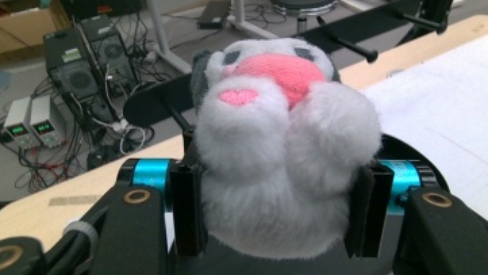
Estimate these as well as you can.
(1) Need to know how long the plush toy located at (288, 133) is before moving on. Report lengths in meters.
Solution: close to 0.069 meters
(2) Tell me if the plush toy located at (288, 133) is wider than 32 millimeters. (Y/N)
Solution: Y
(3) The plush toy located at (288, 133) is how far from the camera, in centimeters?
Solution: 6.9 centimeters from the camera.
